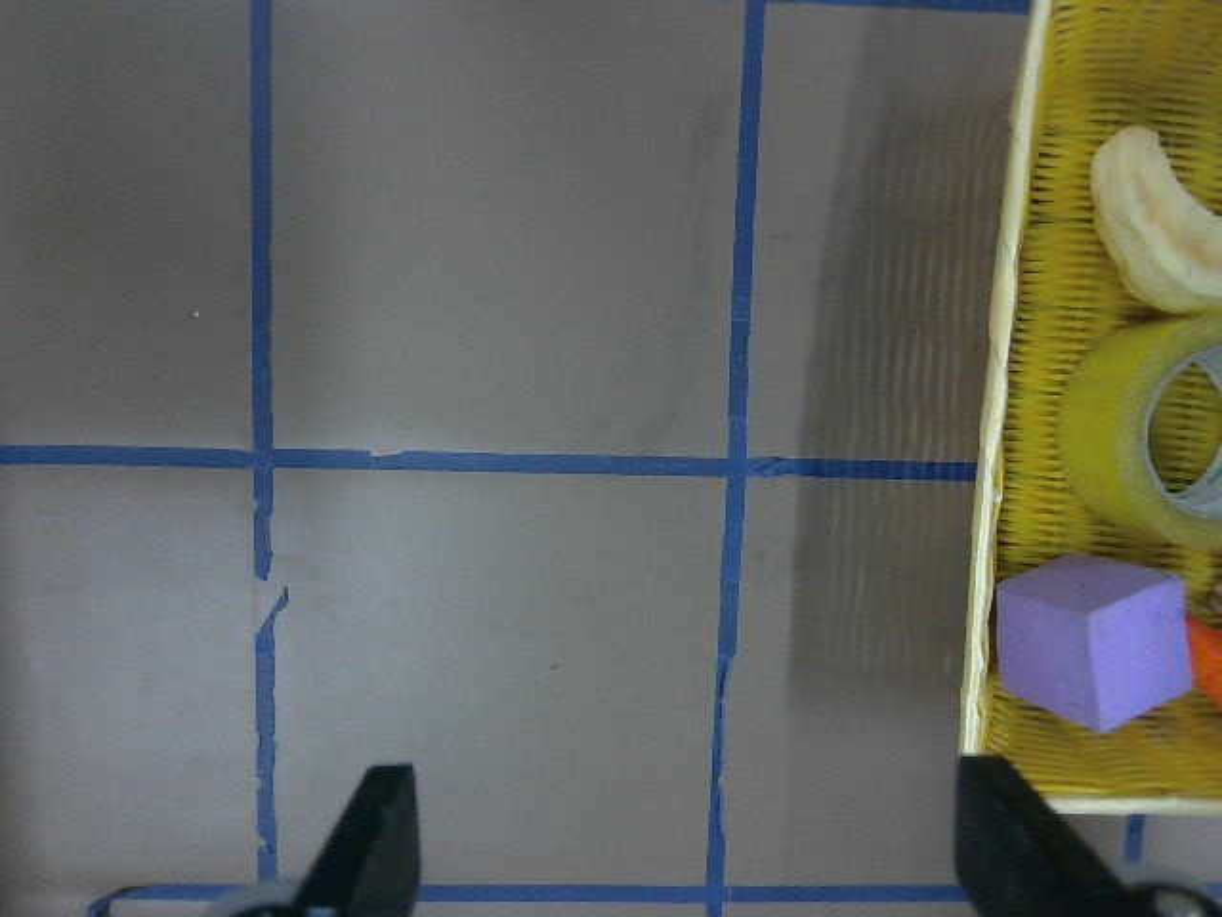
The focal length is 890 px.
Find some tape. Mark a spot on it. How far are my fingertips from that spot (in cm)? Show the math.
Where the fingertips would meet: at (680, 781), depth ≈ 16.0 cm
Tape: at (1114, 392), depth ≈ 41.7 cm
Forward = object depth - fingertip depth = 41.7 - 16.0 = 25.7 cm
Right of the fingertips ≈ 22.4 cm
Down from the fingertips ≈ -9.0 cm
Distance = sqrt(forward^2 + right^2 + down^2) = sqrt(25.7^2 + 22.4^2 + (-9.0)^2) = 35.3 cm
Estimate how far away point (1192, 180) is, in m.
0.45
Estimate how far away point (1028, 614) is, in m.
0.42
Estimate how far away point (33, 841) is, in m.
0.47
